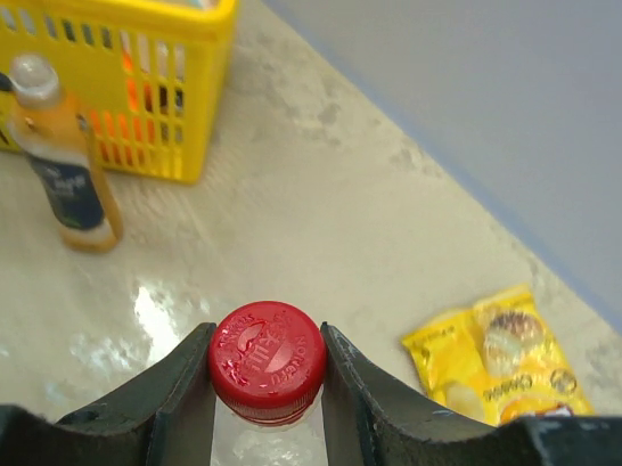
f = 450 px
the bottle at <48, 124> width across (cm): 6
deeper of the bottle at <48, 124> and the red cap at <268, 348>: bottle
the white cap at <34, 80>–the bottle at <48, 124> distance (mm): 32
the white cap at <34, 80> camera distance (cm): 32
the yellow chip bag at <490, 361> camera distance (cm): 48
